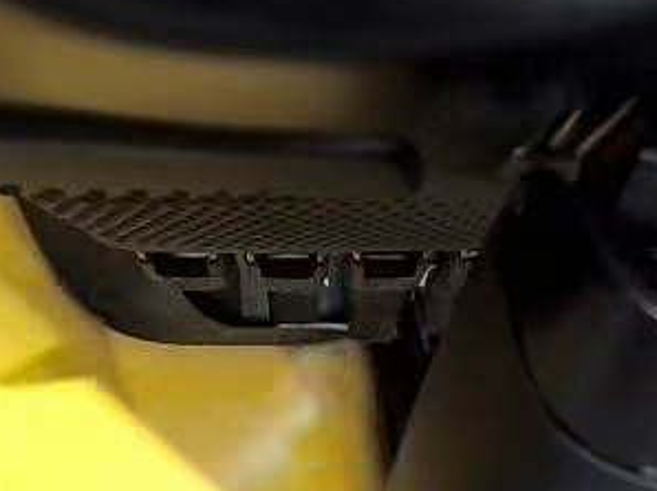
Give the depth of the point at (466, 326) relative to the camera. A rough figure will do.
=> Approximately 7 cm
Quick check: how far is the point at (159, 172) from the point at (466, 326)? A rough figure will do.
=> Approximately 3 cm
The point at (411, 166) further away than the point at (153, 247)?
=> No
